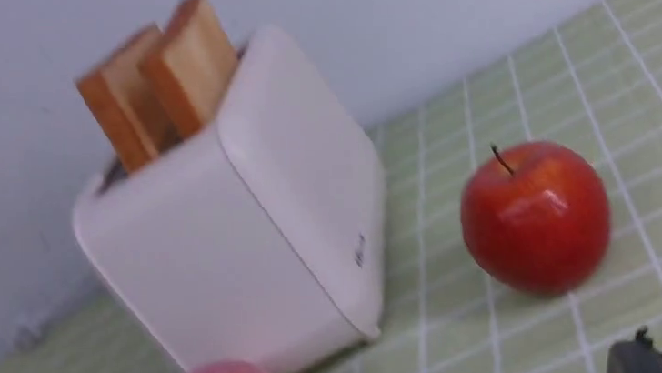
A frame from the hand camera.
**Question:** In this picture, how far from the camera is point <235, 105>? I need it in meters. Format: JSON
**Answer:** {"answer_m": 0.477}

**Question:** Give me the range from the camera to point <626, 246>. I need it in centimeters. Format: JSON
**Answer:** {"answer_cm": 43.4}

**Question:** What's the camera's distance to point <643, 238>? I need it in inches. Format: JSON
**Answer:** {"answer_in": 16.9}

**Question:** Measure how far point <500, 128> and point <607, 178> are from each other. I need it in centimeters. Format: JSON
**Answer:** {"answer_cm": 16.1}

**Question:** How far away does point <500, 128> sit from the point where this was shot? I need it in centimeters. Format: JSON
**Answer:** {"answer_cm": 64.5}

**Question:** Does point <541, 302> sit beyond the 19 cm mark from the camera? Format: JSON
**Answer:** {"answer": true}

